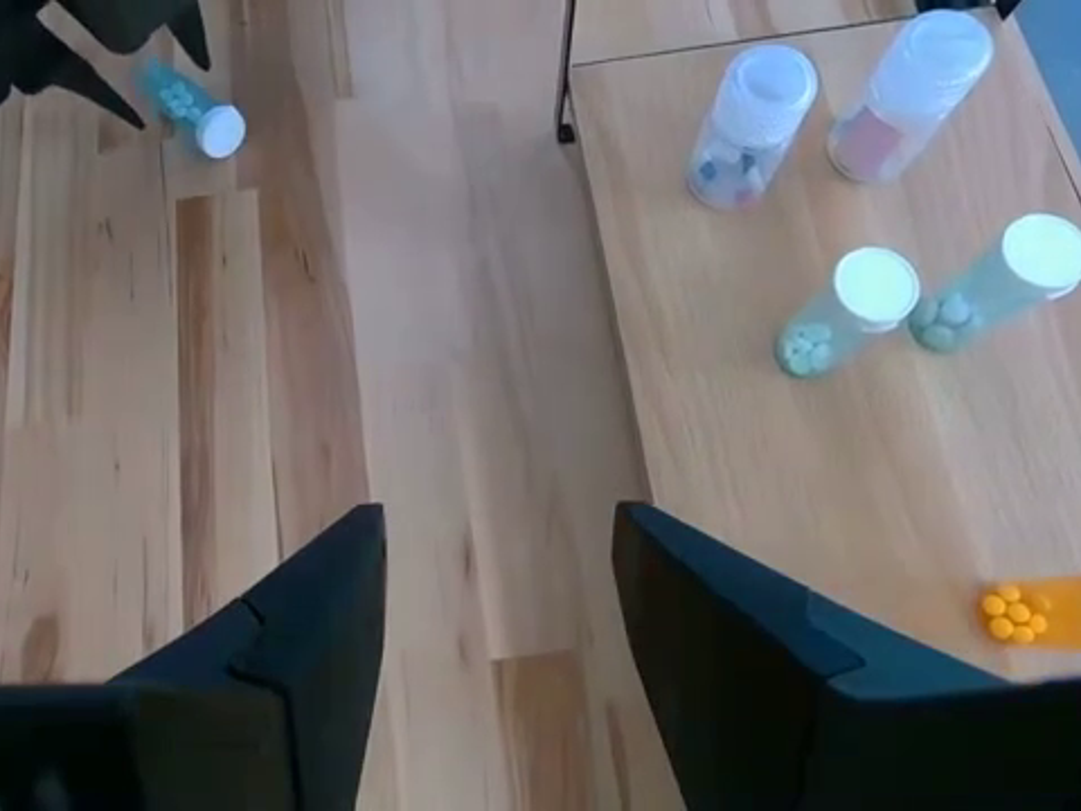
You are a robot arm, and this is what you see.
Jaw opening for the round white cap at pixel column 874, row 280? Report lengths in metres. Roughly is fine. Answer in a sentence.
The estimated width of the round white cap at pixel column 874, row 280 is 0.03 metres.

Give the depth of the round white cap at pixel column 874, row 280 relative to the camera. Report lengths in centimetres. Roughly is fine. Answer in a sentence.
The round white cap at pixel column 874, row 280 lies at roughly 23 centimetres from the camera.

